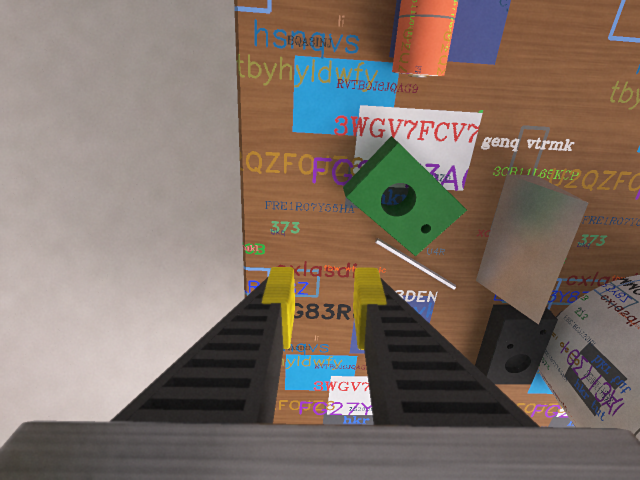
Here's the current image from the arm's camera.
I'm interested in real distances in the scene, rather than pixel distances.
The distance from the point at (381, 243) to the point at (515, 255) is 83 mm.
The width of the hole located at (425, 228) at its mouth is 6 mm.
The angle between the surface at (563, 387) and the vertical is 2°.
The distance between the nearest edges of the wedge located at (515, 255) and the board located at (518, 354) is 20 mm.
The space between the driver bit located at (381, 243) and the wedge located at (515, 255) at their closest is 15 mm.
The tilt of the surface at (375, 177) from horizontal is 0°.
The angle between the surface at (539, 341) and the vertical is 90°.
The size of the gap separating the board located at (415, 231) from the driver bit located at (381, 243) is 7 mm.
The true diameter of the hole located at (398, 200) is 21 mm.
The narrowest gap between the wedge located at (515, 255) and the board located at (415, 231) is 28 mm.
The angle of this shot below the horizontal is 63°.
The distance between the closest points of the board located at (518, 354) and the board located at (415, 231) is 86 mm.
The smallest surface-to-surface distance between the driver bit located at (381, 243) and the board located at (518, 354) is 37 mm.
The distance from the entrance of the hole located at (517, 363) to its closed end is 6 mm.
